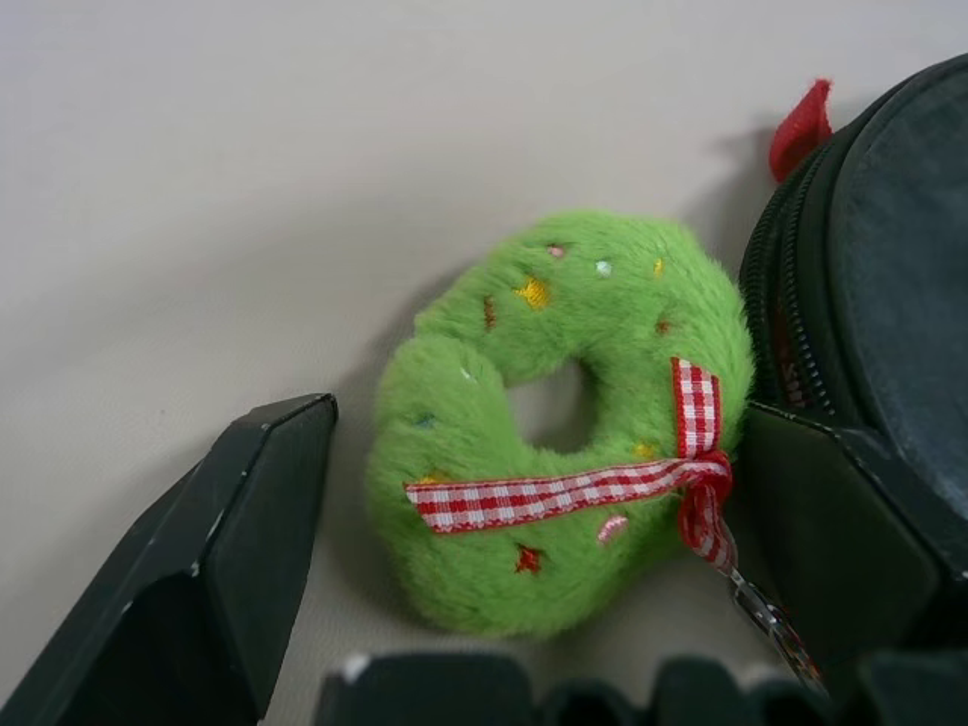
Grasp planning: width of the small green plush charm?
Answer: 2.2 in
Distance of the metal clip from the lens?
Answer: 3.6 in
